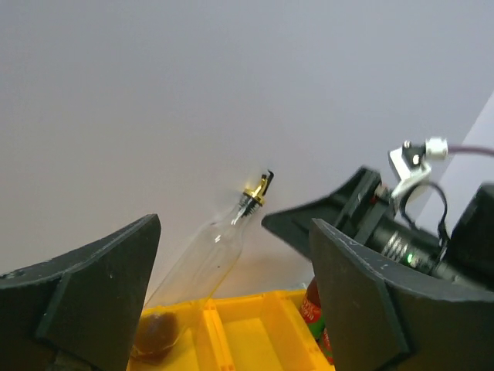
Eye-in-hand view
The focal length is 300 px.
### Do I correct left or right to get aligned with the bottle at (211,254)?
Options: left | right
left

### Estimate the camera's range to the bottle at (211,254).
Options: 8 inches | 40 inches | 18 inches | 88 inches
18 inches

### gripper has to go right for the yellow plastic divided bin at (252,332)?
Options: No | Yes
Yes

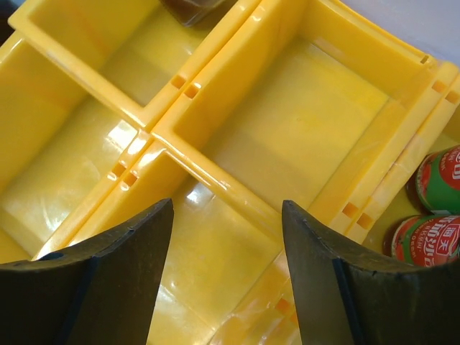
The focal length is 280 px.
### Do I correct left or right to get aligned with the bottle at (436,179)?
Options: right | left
right

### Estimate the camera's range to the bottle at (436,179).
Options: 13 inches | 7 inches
7 inches

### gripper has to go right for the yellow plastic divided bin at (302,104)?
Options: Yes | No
Yes

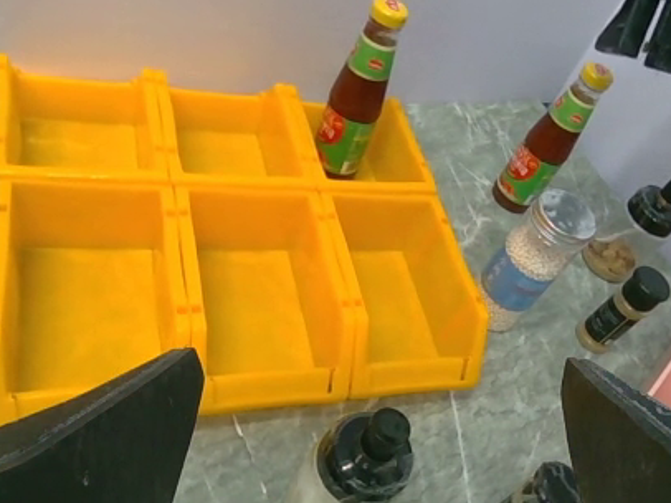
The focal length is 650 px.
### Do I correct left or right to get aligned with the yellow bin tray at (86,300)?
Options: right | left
left

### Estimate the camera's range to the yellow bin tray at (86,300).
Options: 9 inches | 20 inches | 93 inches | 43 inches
20 inches

